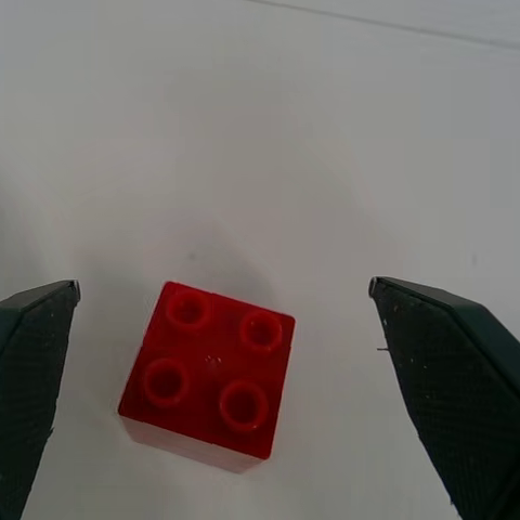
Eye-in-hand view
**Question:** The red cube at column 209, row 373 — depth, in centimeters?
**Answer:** 9.7 centimeters

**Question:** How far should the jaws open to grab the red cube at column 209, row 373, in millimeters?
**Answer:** 34 millimeters

